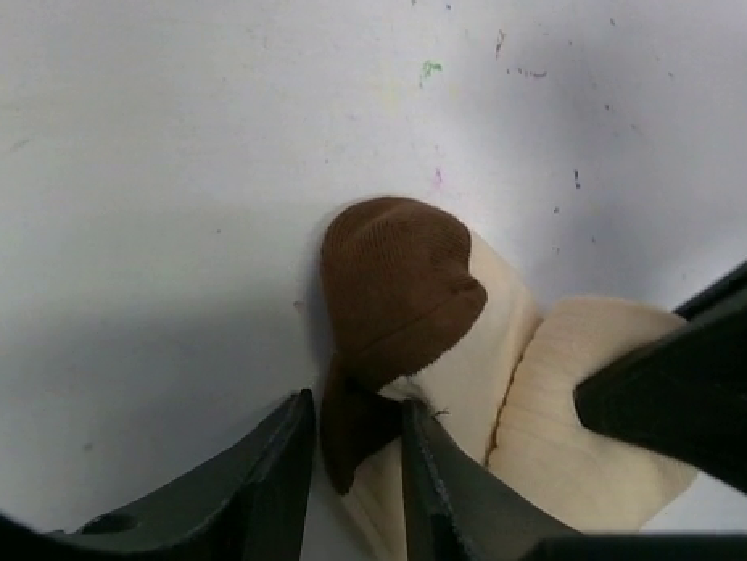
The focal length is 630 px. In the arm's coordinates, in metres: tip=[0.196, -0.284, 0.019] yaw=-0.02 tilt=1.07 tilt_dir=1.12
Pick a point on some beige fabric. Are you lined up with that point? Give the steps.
Beige fabric: at (598, 484)
Going straight down, the gripper lands at: (354, 411)
Offset right in the image: about 0.060 m
Offset up in the image: about -0.020 m
Image right, in the arm's axes = (cos(yaw), sin(yaw)) = (cos(-0.02), sin(-0.02)) = (1.000, -0.020)
Image up, in the arm's axes = (-sin(yaw), cos(yaw)) = (0.020, 1.000)
Move = offset right * image right + offset up * image up = 0.060 * (1.000, -0.020) + (-0.020) * (0.020, 1.000) = (0.060, -0.021) m
Target = tip + move = (0.196, -0.284) + (0.060, -0.021) = (0.256, -0.305) m
Distance to move = sqrt(0.060^2 + (-0.021)^2) = 0.064 m
Lined up (within 0.02 m)? 0.064 >= 0.02, so no
